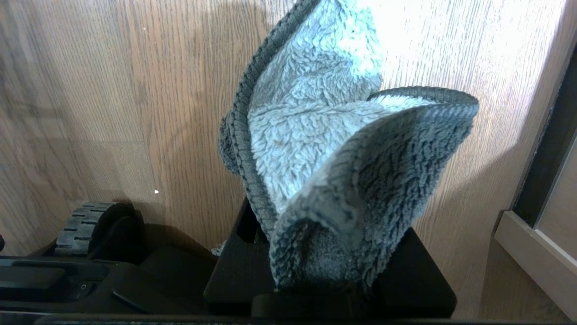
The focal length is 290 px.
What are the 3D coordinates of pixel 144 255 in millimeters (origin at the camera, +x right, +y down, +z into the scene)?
(-286, 177, 576)

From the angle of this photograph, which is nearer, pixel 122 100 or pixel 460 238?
pixel 122 100

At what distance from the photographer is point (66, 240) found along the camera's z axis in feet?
1.451

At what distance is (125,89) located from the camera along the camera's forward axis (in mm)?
470

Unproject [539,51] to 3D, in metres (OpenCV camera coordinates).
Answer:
(0.415, -0.189, 0.474)

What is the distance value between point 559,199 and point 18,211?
1.037 m

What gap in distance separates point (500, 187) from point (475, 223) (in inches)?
3.43

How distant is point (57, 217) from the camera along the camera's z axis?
0.580 meters

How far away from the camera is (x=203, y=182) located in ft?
1.746

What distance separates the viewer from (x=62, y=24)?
43.3 cm

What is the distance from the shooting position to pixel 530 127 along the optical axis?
53.2 centimetres

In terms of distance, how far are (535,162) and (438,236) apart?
235 mm

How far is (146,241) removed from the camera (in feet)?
1.929

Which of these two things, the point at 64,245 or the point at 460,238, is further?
the point at 460,238

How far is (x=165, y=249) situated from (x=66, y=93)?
0.309 meters

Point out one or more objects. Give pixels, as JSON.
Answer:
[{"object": "cloth", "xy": [324, 149]}]

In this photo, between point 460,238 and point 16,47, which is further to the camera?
point 460,238

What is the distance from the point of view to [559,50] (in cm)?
47.8
